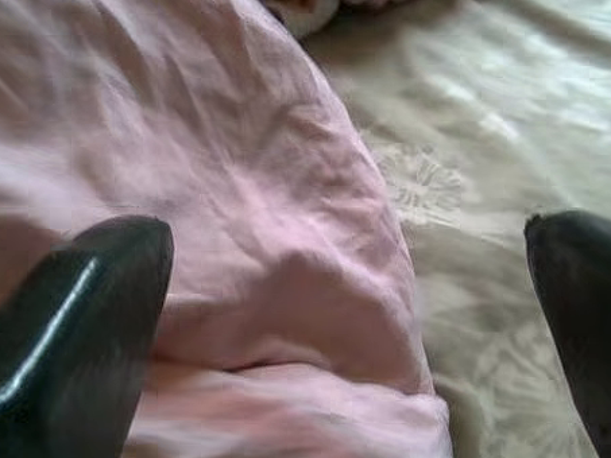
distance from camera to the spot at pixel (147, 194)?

166 millimeters or so.

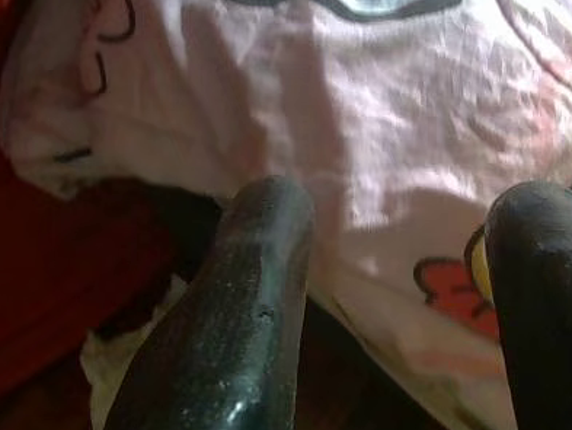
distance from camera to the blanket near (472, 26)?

282 millimeters or so.

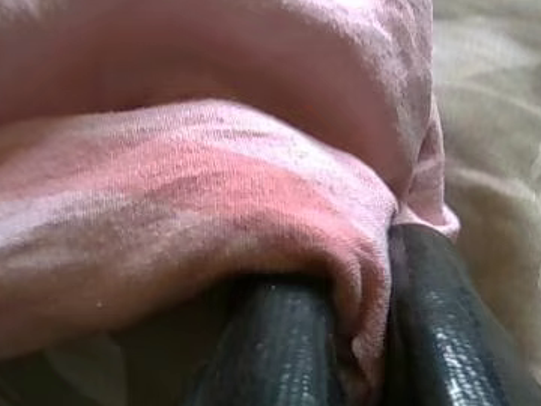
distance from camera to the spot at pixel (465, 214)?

141 millimeters or so.

